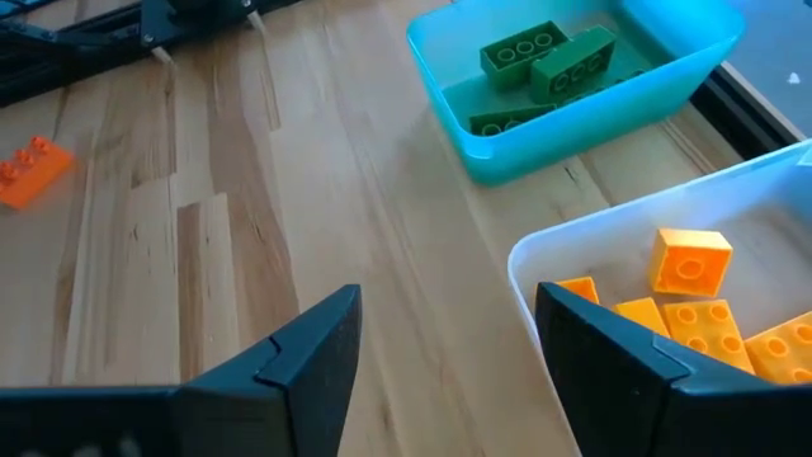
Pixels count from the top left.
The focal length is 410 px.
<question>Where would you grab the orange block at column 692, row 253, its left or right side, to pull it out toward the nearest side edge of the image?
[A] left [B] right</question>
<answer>[B] right</answer>
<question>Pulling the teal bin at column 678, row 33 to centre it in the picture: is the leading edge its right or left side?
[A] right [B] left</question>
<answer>[B] left</answer>
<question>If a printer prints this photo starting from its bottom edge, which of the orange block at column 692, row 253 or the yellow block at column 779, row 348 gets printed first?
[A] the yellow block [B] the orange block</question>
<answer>[A] the yellow block</answer>
